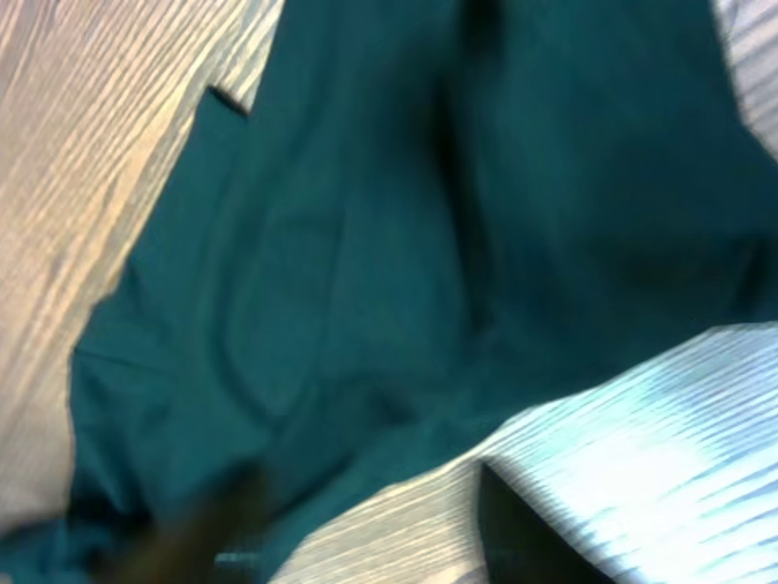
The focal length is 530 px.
Measured from the camera, the garment at pixel (493, 205) is 219 millimetres away.
The side offset from the fingertips to the garment at pixel (493, 205) works out to 53 millimetres right.
To face the garment at pixel (493, 205) head-on, the arm should shift in its camera frame up.
